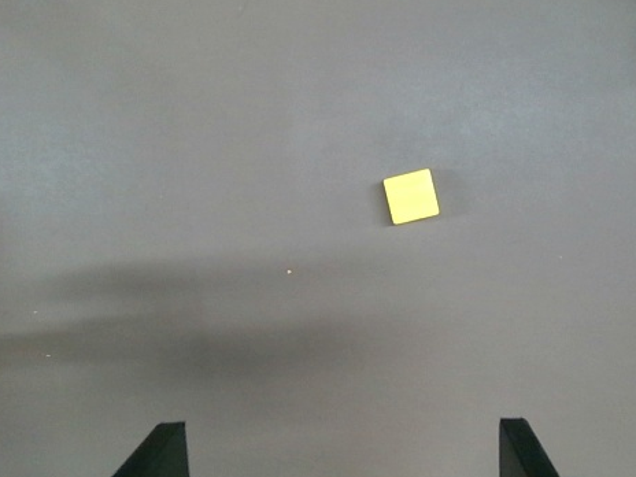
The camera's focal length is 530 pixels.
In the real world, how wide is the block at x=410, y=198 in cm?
5.7
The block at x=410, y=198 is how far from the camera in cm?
56.5
